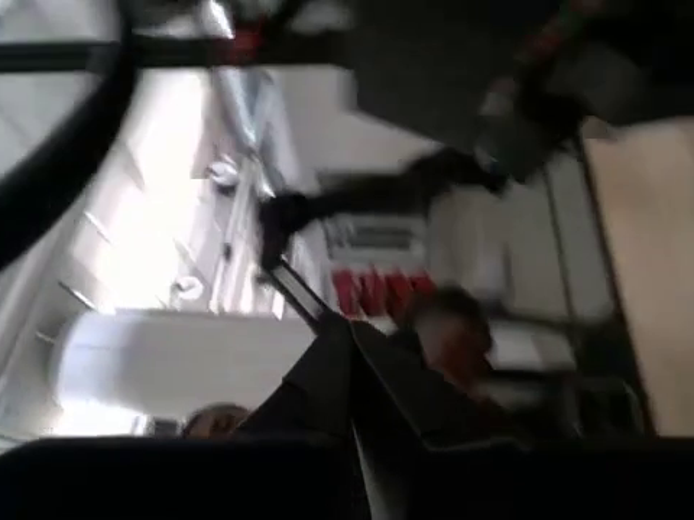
the surface at (337,156) range from camera: 4.55 m
the surface at (188,132) z distance from camera: 3.69 m
the surface at (219,213) depth value: 4.08 m
the surface at (116,380) observed depth: 2.33 m
the surface at (243,397) depth: 2.28 m
the surface at (242,319) depth (from camera): 2.51 m
camera range to the surface at (15,143): 2.21 m
